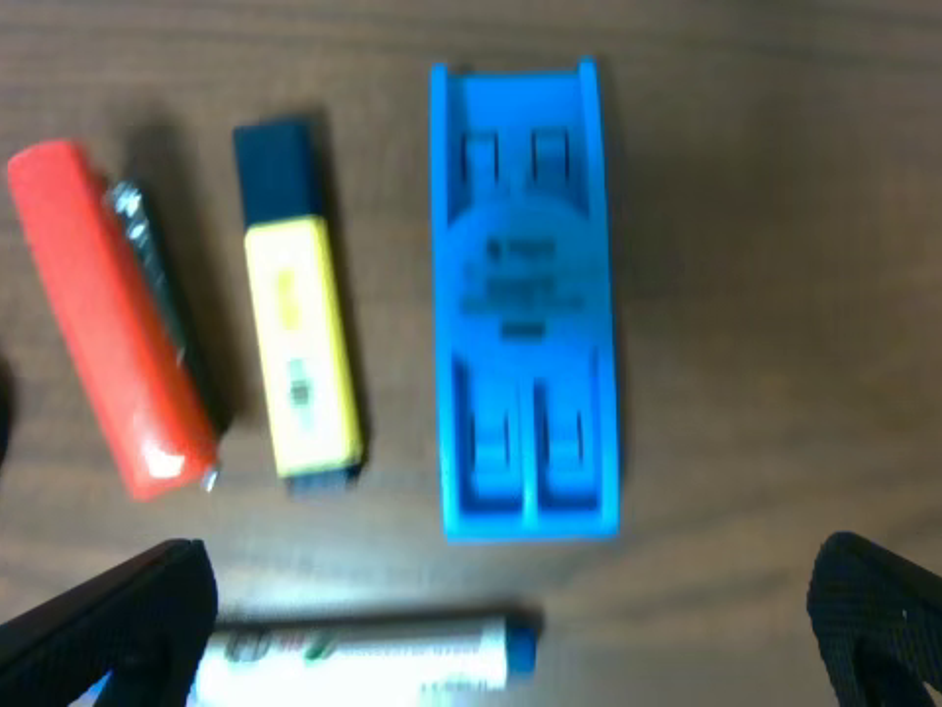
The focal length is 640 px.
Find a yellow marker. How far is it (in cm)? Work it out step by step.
Location: (307, 380)
Opposite edges: (267, 125), (324, 486)
Apparent size = √((324 − 267)² + (486 − 125)²) = 365 px
Actual size ≈ 11.2 cm
Distance = focal length × actual size ÷ apparent size = 640 × 11.2 ÷ 365 = 19.6 cm
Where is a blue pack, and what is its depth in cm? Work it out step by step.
Location: (521, 228)
Opposite edges: (513, 76), (532, 537)
Apparent size = √((532 − 513)² + (537 − 76)²) = 461 px
Actual size ≈ 14.3 cm
Distance = focal length × actual size ÷ apparent size = 640 × 14.3 ÷ 461 = 19.9 cm
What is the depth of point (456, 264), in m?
0.182
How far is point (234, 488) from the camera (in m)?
0.207
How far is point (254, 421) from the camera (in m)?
0.208
